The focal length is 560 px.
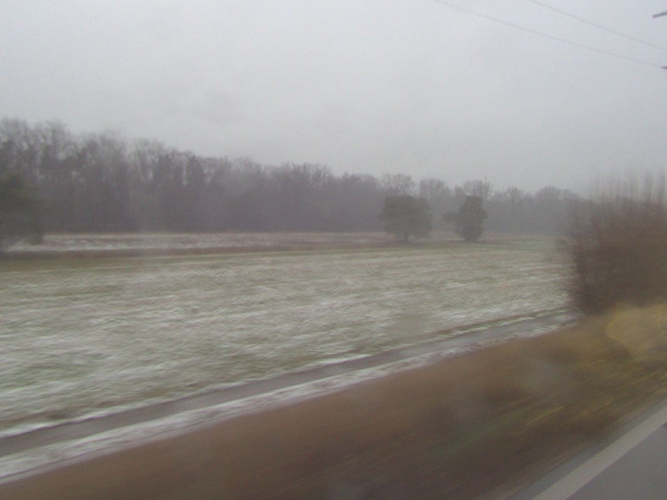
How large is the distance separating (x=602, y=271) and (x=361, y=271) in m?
36.0

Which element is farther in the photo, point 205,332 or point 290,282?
point 290,282

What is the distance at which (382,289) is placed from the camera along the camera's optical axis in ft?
124

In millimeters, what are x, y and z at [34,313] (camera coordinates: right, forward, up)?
(-13818, 24659, -2887)

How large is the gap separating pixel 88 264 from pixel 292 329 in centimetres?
3183

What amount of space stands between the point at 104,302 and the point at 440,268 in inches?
1429

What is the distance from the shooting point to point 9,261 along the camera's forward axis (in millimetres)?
47768

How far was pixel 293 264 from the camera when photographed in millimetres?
56432

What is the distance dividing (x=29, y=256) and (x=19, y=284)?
763 inches

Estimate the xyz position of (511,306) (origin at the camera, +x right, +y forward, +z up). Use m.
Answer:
(9.43, 32.25, -2.91)

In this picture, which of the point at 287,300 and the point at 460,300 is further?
the point at 460,300

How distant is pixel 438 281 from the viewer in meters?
43.7

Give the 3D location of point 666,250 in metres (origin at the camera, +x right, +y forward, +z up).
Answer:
(8.82, 16.63, 0.02)

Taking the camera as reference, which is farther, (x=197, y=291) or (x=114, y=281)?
(x=114, y=281)

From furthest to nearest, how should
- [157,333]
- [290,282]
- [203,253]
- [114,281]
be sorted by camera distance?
[203,253]
[290,282]
[114,281]
[157,333]

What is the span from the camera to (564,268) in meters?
16.8

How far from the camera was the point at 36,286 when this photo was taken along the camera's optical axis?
33.4 meters

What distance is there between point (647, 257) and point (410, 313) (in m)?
14.0

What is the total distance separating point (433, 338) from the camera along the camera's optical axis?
70.8ft

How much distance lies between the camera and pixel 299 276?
4530 cm

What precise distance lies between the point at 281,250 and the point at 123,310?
50704 mm

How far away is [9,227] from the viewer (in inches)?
1967

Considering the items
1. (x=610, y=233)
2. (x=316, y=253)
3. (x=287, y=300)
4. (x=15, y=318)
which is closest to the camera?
(x=610, y=233)
